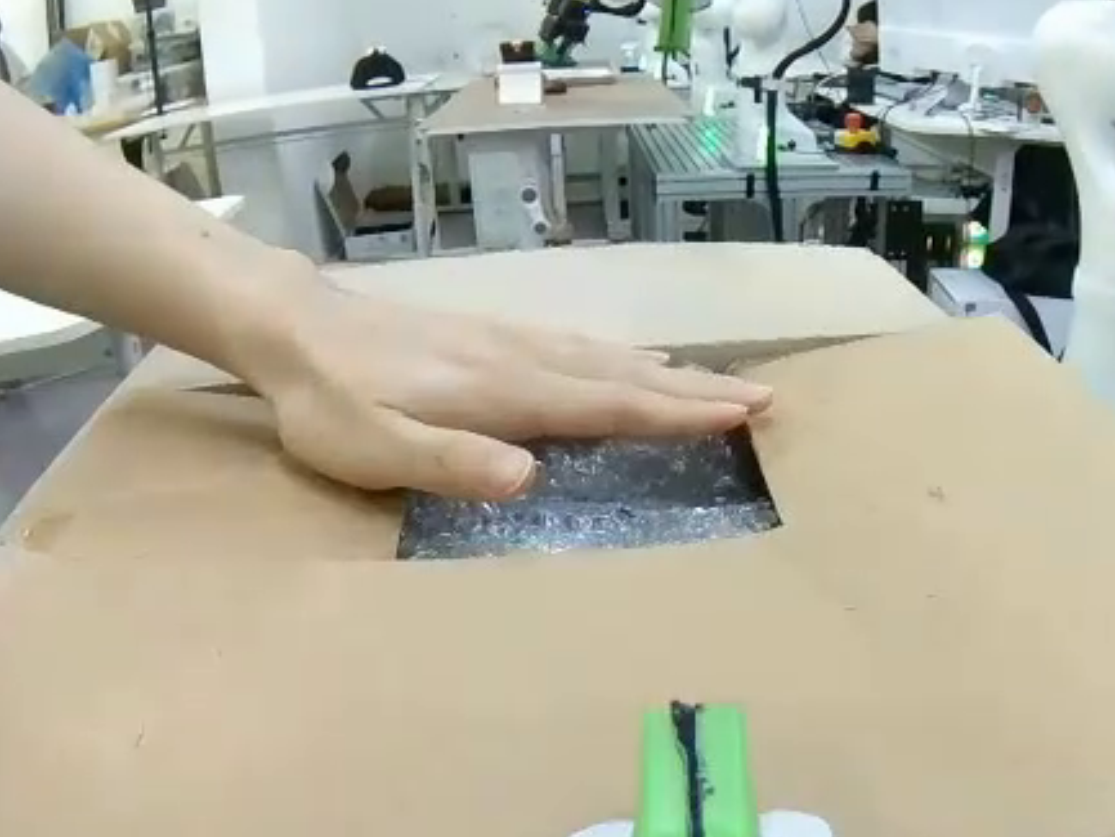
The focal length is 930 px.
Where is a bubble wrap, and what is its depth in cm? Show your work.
Location: (609, 493)
Edge pixels: (407, 506), (762, 485)
Size in pixels = √((762 − 407)² + (506 − 485)²) = 356 px
Physical size ≈ 9.8 cm
Distance from the camera = focal length × physical size / size in pixels = 930 × 9.8 / 356 = 25.6 cm
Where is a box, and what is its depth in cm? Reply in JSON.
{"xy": [196, 742], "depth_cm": 16.8}
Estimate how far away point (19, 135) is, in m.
0.27
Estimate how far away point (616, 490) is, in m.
0.26
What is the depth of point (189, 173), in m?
3.43
